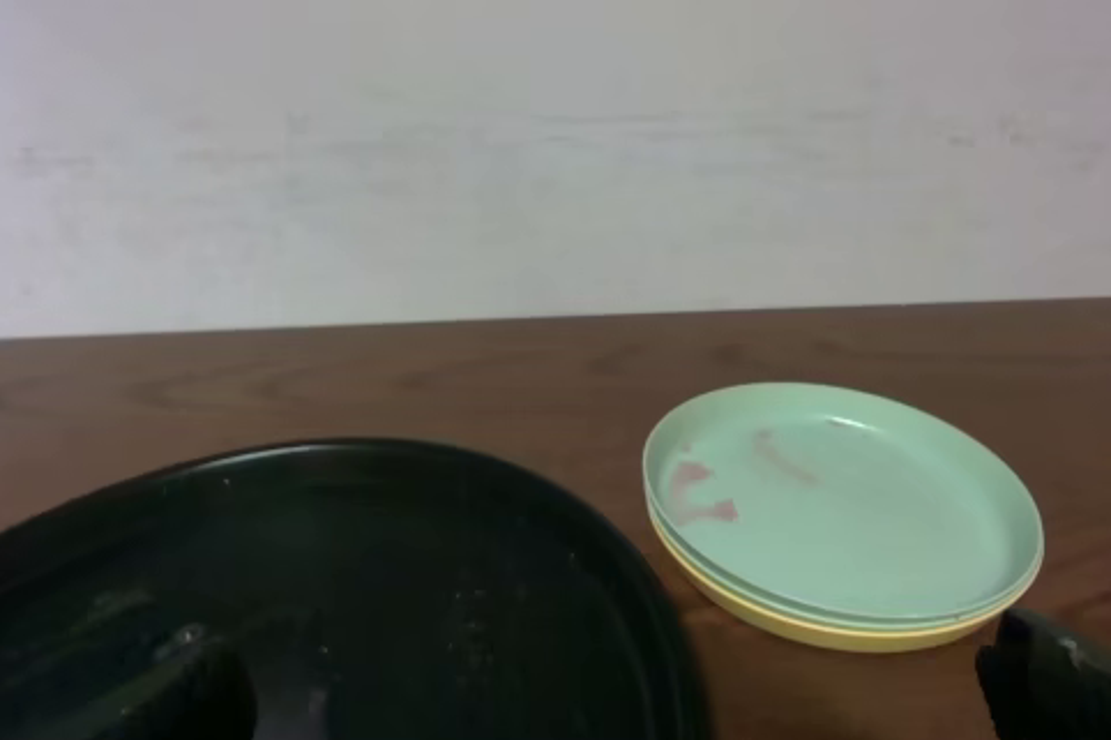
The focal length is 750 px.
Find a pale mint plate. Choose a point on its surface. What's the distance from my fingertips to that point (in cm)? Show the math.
Where the fingertips would meet: pixel (595, 686), depth ~ 9.5 cm
Pale mint plate: pixel (847, 515), depth ~ 37.5 cm
Ahead = object depth - fingertip depth = 37.5 - 9.5 = 28.0 cm
Right of the fingertips ~ 12.6 cm
Down from the fingertips ~ 1.7 cm
Distance = sqrt(ahead**2 + right**2 + down**2) = sqrt(28.0**2 + 12.6**2 + 1.7**2) = 30.8 cm
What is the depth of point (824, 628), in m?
0.30
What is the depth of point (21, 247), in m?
0.57
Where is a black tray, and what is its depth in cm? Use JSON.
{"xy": [436, 609], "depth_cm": 33.4}
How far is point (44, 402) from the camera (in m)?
0.52
